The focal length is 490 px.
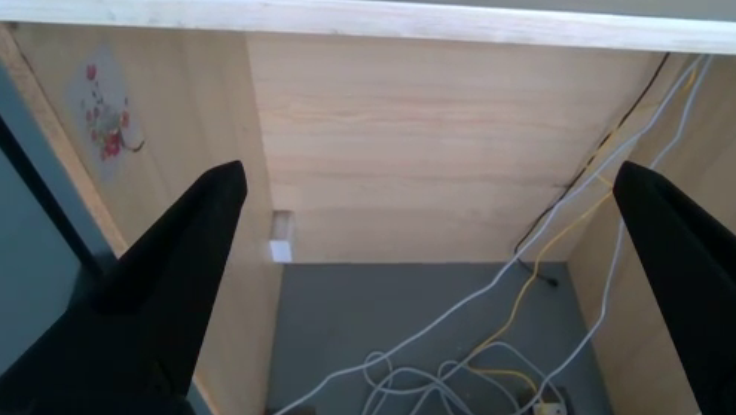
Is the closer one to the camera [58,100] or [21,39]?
[21,39]

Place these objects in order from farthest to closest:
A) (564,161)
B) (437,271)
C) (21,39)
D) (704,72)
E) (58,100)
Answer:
(437,271) > (564,161) > (704,72) > (58,100) > (21,39)

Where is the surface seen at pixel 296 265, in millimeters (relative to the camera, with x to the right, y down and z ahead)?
(-170, 142, 1228)

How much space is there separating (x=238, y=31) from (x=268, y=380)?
0.705 metres

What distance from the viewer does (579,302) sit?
1.183 metres

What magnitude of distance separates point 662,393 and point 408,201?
0.606m

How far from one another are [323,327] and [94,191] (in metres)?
0.853

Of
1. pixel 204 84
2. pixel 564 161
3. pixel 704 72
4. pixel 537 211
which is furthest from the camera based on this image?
pixel 537 211

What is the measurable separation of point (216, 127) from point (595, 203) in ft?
2.742

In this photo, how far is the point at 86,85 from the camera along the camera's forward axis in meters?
0.330

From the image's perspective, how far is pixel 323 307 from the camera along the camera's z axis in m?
1.168

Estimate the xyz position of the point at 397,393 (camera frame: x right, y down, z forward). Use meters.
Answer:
(0.066, 0.394, 1.061)

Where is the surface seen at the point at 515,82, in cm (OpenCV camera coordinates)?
(25.7, -21.6, 84.3)

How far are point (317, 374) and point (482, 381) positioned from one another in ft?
1.173

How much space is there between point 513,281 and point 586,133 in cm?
43.8

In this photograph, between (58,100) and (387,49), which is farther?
(387,49)

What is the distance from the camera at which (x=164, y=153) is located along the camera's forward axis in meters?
0.455

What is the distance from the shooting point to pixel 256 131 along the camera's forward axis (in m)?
0.869

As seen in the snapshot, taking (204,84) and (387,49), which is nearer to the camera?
(204,84)

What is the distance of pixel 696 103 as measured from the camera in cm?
79.3

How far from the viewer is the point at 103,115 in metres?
0.351

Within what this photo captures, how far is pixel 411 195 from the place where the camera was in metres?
1.053

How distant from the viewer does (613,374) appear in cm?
105.1
